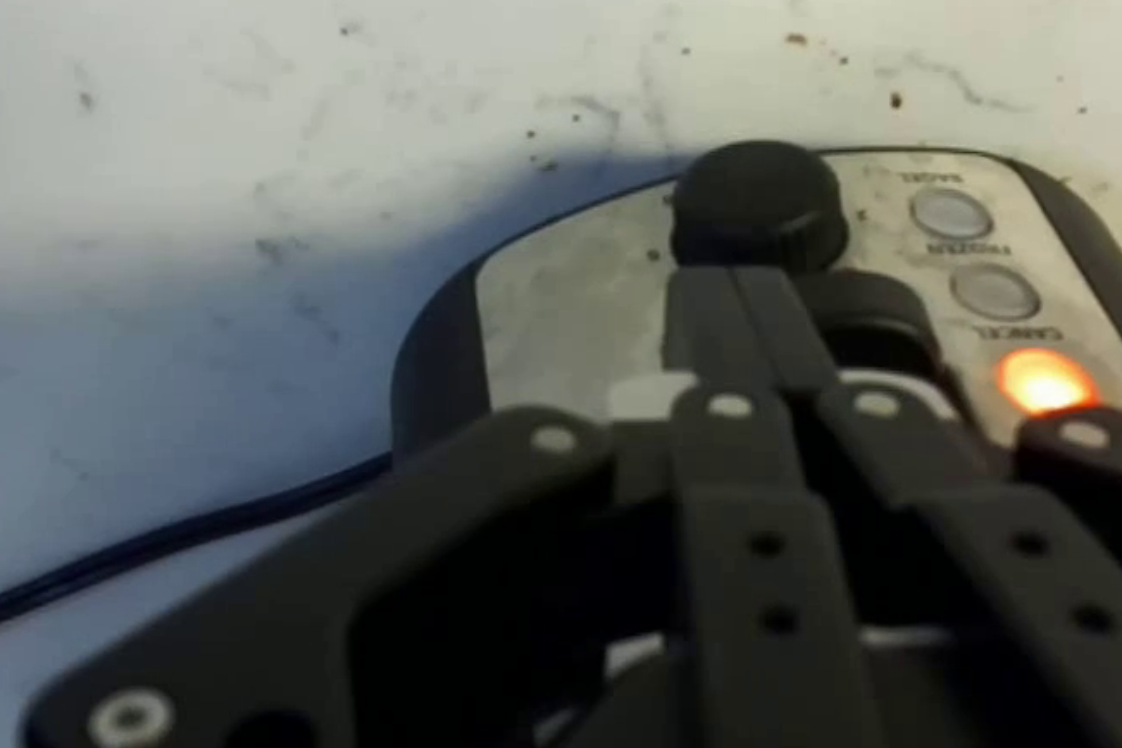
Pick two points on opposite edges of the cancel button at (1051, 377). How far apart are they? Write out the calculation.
Real size ≈ 1.3 cm
Edges: (997, 387), (1086, 372)
Size in pixels = √((1086 - 997)² + (387 - 372)²) = 90 px
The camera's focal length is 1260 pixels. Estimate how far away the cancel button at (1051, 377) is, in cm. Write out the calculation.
Distance from the camera = focal length · real size / size in pixels = 1260 · 1.3 / 90 = 18.2 cm
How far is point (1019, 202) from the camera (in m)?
0.212
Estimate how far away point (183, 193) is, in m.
0.247
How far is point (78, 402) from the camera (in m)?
0.277
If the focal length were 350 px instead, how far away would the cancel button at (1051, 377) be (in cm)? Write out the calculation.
Distance from the camera = focal length · real size / size in pixels = 350 · 1.3 / 90 = 5.1 cm
